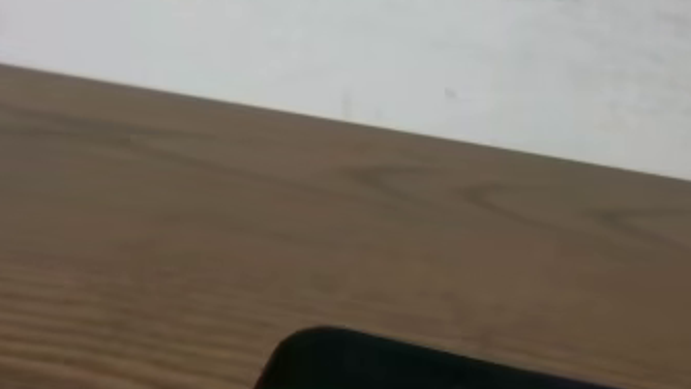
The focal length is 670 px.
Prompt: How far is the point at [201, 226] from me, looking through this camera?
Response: around 44 centimeters

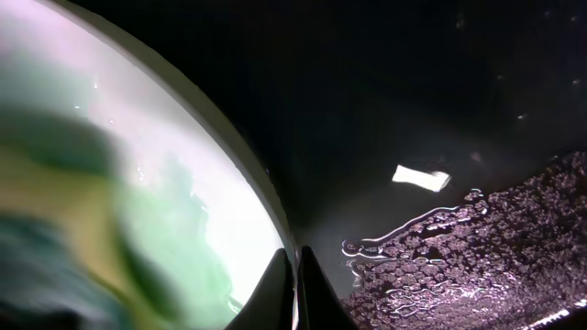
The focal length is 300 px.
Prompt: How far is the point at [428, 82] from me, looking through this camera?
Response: around 7 centimeters

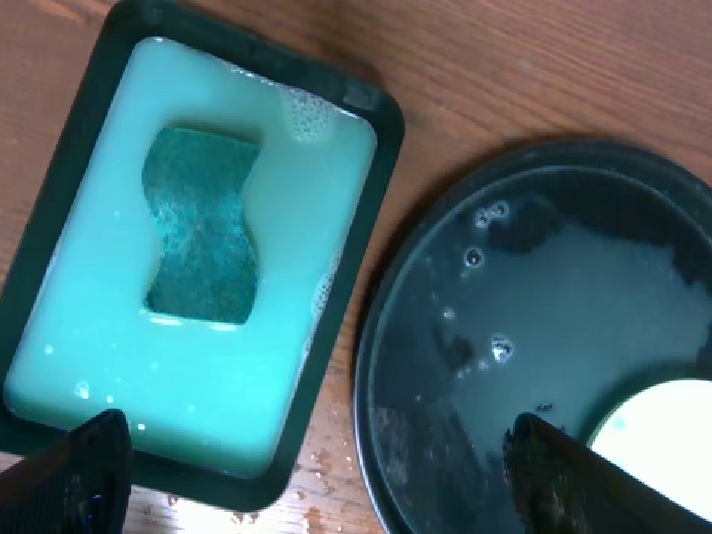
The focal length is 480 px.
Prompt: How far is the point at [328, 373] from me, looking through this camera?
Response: around 33 centimeters

